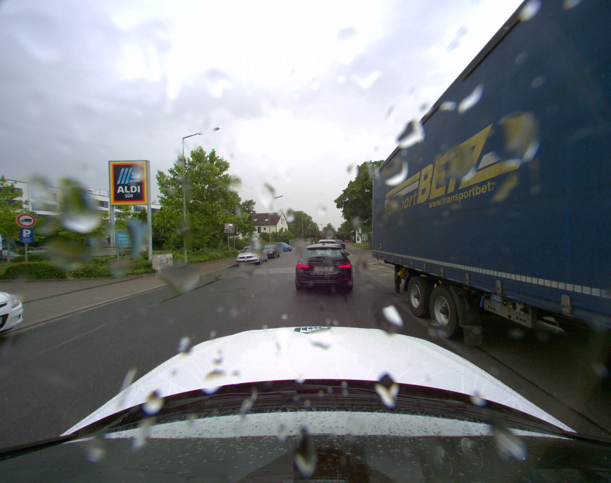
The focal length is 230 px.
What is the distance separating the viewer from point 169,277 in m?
11.2

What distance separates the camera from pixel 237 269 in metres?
13.6

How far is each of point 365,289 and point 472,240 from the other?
12.2ft

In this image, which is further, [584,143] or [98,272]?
[98,272]

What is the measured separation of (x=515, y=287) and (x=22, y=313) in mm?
7590

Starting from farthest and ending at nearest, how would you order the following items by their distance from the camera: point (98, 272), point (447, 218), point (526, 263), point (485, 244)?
point (98, 272) → point (447, 218) → point (485, 244) → point (526, 263)

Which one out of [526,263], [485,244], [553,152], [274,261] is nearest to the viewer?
[553,152]

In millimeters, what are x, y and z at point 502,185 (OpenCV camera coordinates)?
(1979, -549, 2346)

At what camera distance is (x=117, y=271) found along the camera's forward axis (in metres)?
11.1

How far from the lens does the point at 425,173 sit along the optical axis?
4008 mm

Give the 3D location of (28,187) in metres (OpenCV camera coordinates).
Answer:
(-72.96, -13.42, 59.20)

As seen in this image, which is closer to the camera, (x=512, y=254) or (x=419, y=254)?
(x=512, y=254)

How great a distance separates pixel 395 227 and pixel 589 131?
3.95 m

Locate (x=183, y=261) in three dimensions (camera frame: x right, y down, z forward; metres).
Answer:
(-8.33, 1.41, 15.10)

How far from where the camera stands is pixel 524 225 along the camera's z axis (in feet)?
6.86

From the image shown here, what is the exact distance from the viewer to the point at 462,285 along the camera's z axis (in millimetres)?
3065

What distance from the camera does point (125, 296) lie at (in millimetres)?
7416

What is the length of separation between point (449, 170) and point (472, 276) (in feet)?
4.88

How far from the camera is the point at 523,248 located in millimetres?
2130

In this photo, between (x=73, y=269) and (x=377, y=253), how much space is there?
1302 centimetres

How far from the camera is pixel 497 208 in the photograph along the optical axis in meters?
2.39

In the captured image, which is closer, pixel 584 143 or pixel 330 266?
pixel 584 143

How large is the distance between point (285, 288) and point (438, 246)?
13.2 ft
